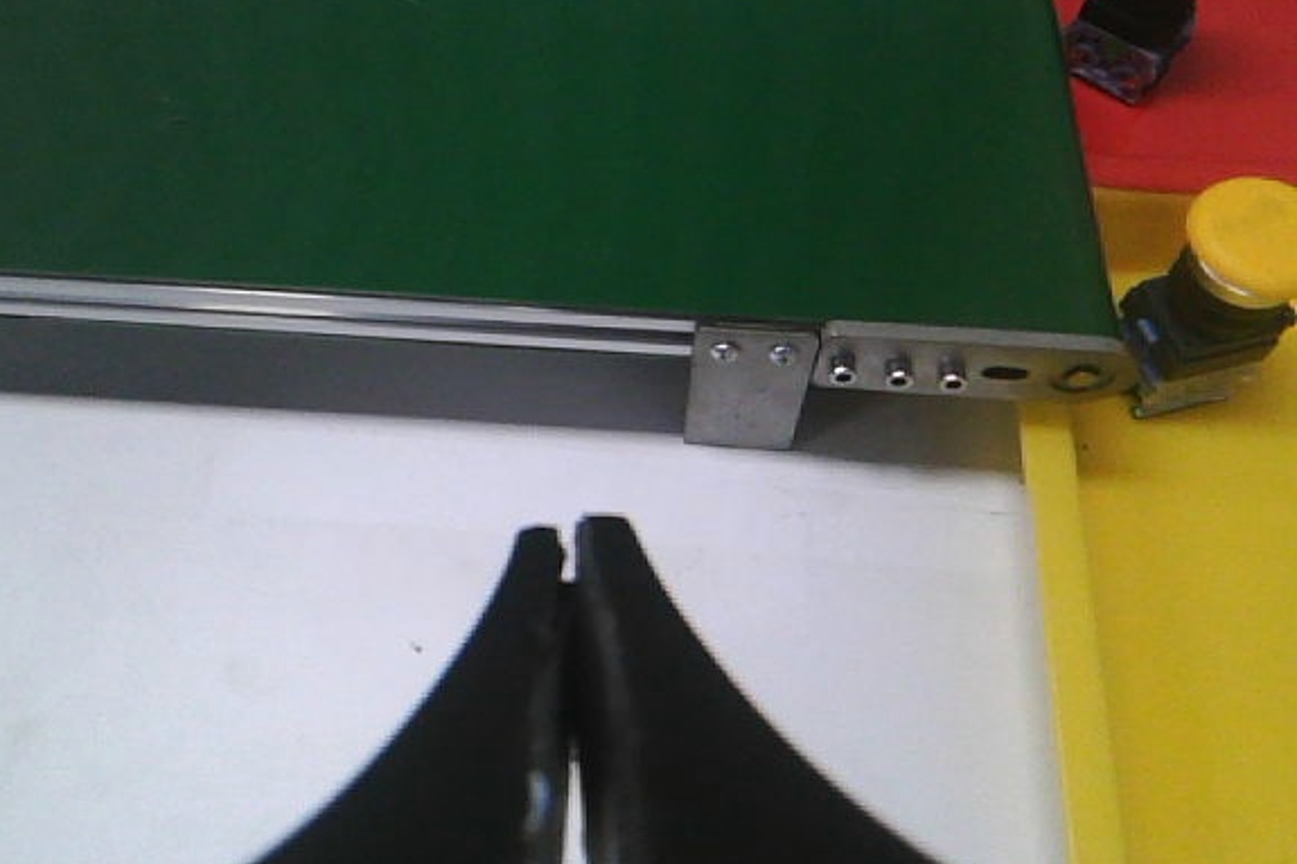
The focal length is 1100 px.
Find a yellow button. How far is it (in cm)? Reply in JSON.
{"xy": [1243, 217], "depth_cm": 28.6}
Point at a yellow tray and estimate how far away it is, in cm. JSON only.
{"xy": [1165, 513], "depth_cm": 32.6}
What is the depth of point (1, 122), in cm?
33.4
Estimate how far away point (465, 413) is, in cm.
35.1
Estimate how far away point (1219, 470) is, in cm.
33.2
